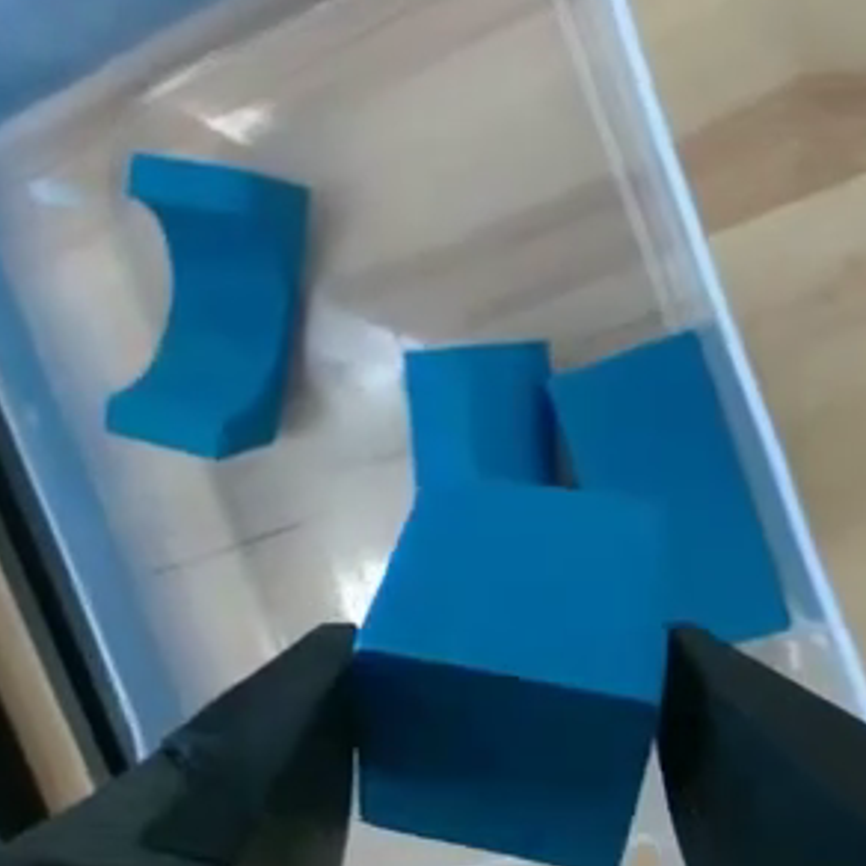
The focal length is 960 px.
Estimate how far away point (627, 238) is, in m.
0.209
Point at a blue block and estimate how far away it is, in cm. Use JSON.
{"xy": [514, 636], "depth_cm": 9.4}
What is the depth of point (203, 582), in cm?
25.2
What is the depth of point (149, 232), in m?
0.238
